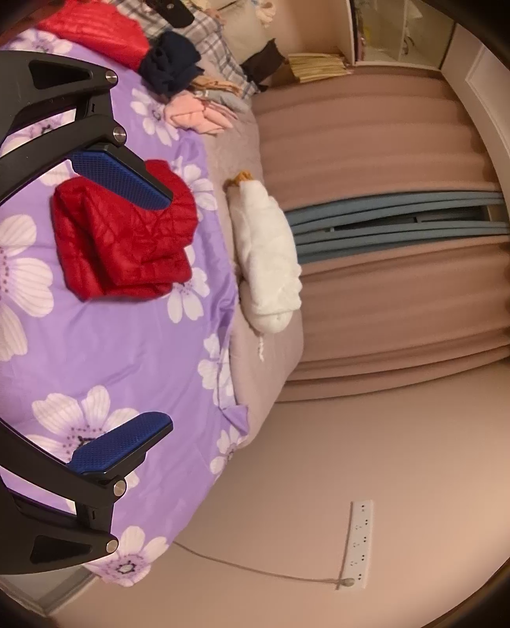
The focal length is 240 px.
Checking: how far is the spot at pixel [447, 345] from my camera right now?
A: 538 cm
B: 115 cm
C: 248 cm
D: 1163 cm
B
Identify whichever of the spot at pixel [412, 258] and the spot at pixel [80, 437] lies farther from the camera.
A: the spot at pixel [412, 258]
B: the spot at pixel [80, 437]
A
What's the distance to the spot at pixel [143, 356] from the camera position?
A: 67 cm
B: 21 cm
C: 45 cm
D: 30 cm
C
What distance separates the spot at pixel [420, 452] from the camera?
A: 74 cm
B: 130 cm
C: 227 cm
A
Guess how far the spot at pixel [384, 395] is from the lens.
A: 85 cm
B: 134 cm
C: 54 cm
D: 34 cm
B
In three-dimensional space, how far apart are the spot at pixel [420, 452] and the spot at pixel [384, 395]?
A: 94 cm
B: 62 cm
B
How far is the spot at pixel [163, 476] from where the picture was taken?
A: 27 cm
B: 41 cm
B
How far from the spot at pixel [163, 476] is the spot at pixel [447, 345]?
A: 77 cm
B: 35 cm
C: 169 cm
C
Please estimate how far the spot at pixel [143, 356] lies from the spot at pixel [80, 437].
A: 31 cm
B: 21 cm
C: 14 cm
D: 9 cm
B
